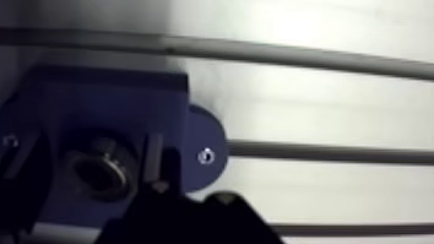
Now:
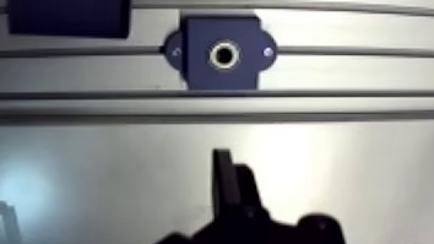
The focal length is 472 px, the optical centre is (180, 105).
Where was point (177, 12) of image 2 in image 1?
[17, 56]
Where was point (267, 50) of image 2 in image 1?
[207, 153]
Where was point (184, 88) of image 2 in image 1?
hidden
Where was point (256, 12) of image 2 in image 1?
[189, 67]
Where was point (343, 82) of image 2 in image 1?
[360, 213]
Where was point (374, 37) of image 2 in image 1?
out of view
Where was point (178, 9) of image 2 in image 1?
[20, 48]
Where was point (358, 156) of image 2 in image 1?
out of view
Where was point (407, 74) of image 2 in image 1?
out of view
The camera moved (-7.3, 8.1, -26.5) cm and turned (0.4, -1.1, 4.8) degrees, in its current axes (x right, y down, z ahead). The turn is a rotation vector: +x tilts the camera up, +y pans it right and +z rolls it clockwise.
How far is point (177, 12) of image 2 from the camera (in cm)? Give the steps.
In image 1: (17, 56)
Lens distortion: too large to triangulate
Depth by eye ≈ 48.5 cm
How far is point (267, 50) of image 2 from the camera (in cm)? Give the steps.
In image 1: (207, 153)
Lens distortion: small
Corrected for the turn = (207, 153) rotated by (-0.4, 1.1, -4.8) degrees = (220, 154)
Disparity in y = 154 - 50 = 104 px
Pixels from centre = 154 - 105 = 49 px
Depth = (focal length × move down - pixels from centre × move ahead) / disparity = (472 × 8.1 - 49 × (-26.5)) / 104 = (3823.2 - (-1298.5)) / 104 = 5121.7 / 104 = 49.2 cm
